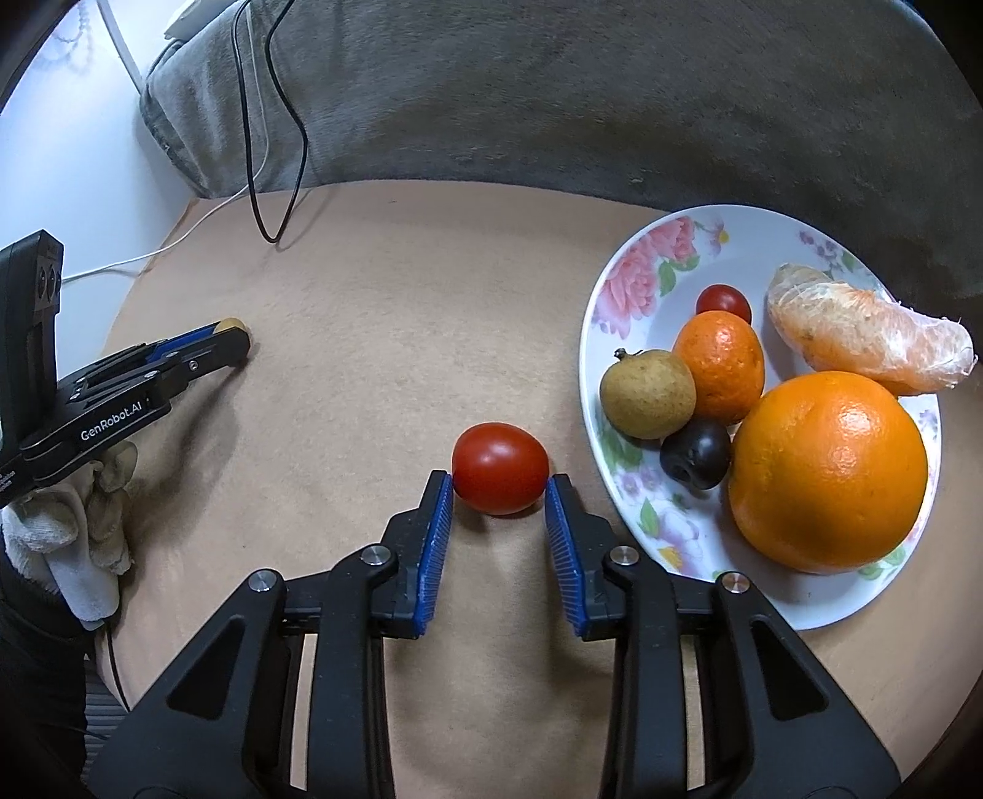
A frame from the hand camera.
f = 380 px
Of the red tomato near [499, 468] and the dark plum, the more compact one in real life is the dark plum.
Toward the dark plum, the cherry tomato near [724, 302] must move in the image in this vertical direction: down.
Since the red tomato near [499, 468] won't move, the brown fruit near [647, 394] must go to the left in the image to meet it.
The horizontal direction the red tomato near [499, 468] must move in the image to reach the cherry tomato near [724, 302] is right.
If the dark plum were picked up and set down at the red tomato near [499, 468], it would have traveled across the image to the left.
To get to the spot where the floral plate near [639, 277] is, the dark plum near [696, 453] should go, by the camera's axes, 2 millimetres to the left, 64 millimetres up and 39 millimetres forward.
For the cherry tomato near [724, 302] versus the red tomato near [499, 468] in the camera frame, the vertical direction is up.
